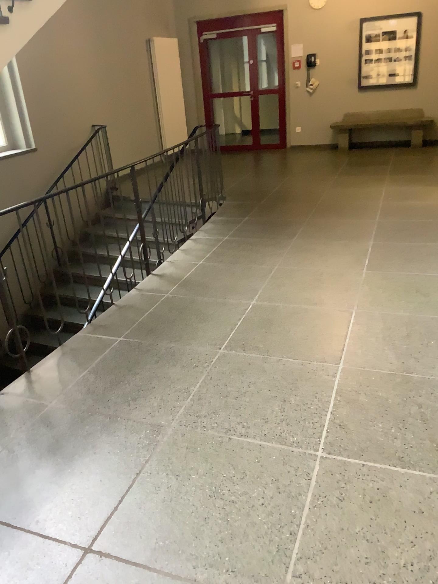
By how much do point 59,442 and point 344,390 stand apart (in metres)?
1.38

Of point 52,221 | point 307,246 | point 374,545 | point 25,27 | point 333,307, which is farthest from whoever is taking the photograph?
point 307,246

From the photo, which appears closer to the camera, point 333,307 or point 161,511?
point 161,511

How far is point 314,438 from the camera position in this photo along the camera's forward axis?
211 cm

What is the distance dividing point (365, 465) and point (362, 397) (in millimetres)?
456

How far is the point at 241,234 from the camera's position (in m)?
4.79

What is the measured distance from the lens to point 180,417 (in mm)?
2324

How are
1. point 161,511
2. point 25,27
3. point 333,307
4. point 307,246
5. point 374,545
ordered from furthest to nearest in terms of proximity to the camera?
point 307,246 → point 25,27 → point 333,307 → point 161,511 → point 374,545

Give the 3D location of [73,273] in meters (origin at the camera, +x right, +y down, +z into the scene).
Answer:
(-0.93, -0.08, 3.09)

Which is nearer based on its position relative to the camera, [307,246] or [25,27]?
[25,27]

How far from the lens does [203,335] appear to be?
304 centimetres

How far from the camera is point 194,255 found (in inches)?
172

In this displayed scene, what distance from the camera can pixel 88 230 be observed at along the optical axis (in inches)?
138

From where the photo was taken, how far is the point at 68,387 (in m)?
2.61

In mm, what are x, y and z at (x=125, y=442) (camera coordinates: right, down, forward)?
(-417, 707, 2184)

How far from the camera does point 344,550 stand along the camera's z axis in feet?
5.30

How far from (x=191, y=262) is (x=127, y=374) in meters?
1.69

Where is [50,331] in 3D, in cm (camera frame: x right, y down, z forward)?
(-103, 28, 296)

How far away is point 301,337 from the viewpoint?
9.54 ft

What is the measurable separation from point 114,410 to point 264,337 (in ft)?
3.32

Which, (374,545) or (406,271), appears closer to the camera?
(374,545)

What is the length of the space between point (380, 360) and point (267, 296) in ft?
3.49

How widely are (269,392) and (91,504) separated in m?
0.99
